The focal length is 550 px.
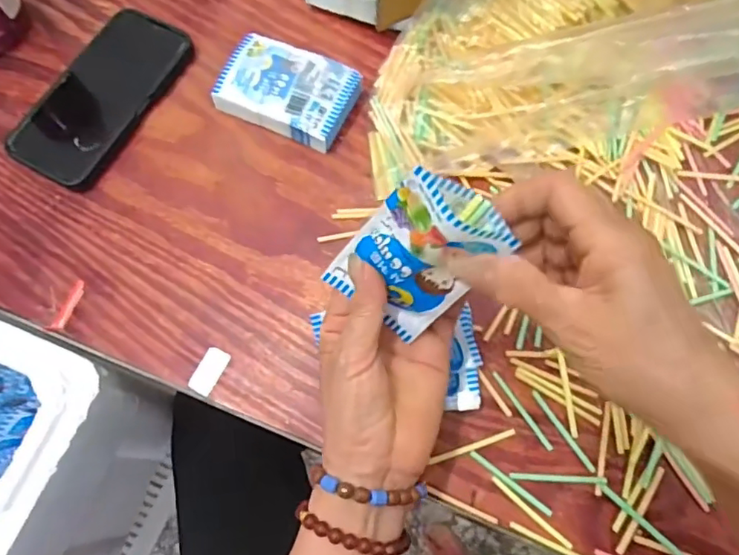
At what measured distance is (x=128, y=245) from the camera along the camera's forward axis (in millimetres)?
428

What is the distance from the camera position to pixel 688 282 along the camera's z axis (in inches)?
16.18

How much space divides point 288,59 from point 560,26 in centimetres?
21.6

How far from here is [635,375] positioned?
0.726 ft

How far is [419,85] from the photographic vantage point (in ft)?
1.476

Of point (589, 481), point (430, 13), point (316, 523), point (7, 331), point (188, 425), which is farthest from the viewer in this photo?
point (188, 425)

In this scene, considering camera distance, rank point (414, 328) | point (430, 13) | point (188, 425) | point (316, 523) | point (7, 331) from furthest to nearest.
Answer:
point (188, 425), point (430, 13), point (7, 331), point (414, 328), point (316, 523)

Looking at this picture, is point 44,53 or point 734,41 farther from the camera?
point 44,53

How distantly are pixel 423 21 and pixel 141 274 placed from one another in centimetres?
30.0

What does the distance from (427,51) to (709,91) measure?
0.763 feet

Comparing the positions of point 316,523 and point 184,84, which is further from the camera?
point 184,84

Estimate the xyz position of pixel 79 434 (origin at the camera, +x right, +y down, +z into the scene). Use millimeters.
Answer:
(-202, 109, 385)

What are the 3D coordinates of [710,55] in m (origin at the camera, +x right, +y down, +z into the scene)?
(0.243, -0.158, 0.395)

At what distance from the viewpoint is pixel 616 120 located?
0.439 meters

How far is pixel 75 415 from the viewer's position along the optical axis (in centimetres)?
38.0

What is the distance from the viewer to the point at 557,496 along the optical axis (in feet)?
1.187

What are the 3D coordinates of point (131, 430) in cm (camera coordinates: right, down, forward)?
(-20.1, 12.9, 46.8)

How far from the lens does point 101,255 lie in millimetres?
426

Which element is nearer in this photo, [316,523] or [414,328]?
[316,523]

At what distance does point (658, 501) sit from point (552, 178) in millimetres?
243

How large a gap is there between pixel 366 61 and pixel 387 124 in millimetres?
74

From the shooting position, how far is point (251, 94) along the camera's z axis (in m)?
0.445

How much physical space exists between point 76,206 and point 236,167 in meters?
0.130
